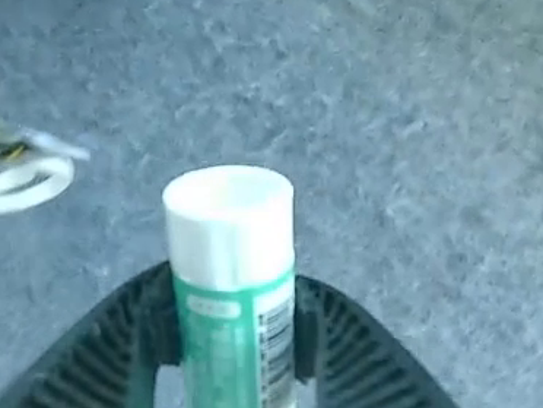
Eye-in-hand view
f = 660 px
range to the glue stick @ (232, 323) ... 11.5cm
the spot at (32, 340) → the glue stick @ (232, 323) length ... 20.7cm
camera proximity the spot at (145, 322) vs the spot at (190, 100) ... The spot at (145, 322)
the spot at (32, 340) depth estimate ... 29.3cm
the spot at (333, 98) camera range ... 28.4cm
the spot at (171, 123) camera range ... 28.5cm
sensor-to-spot at (129, 249) distance ... 28.9cm
direct distance the spot at (190, 100)–the spot at (171, 123) ... 1.3cm
